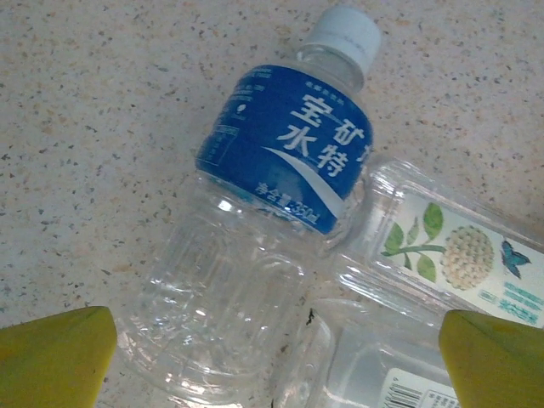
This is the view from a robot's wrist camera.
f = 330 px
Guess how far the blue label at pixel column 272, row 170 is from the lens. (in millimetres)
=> 111mm or so.
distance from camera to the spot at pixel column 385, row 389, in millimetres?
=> I'd say 128mm.
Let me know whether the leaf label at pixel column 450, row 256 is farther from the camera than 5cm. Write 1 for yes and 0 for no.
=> 1
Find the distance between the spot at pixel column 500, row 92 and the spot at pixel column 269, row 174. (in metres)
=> ~0.167m
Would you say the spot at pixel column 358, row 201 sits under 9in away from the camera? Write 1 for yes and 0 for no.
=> 1
